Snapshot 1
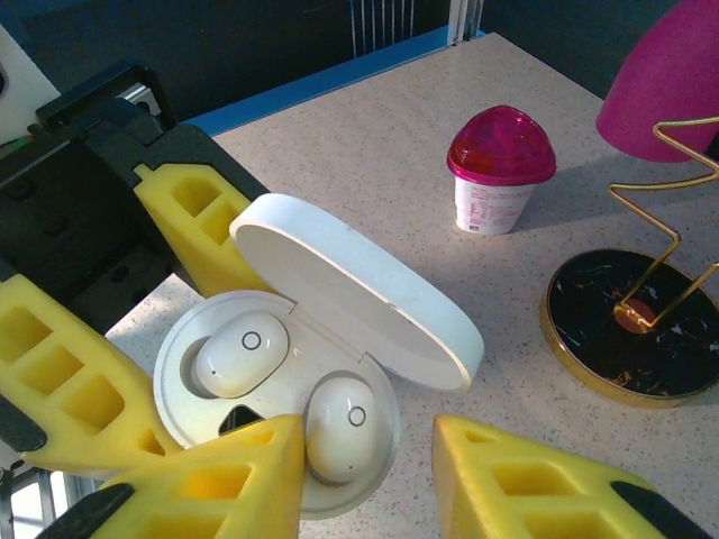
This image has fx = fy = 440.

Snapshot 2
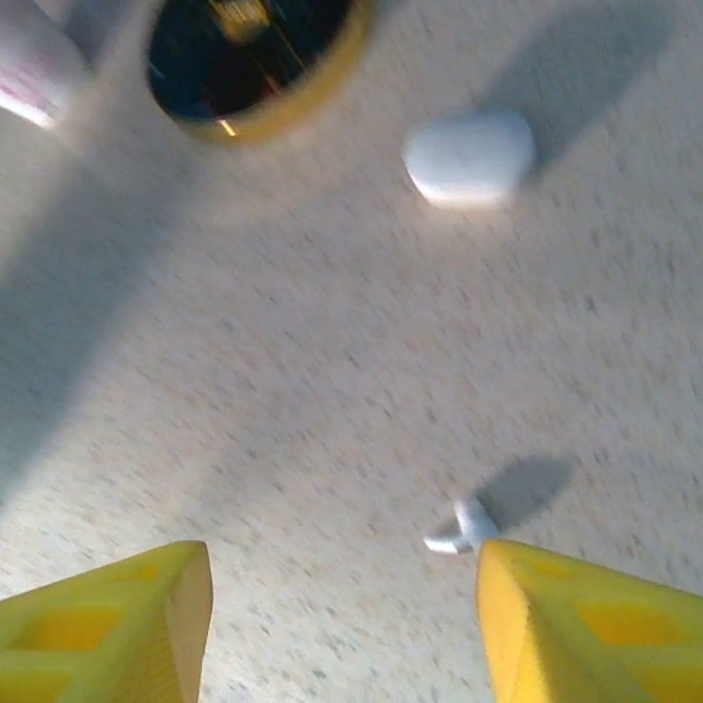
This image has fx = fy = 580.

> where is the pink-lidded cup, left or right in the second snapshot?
left
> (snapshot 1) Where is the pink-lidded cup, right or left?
right
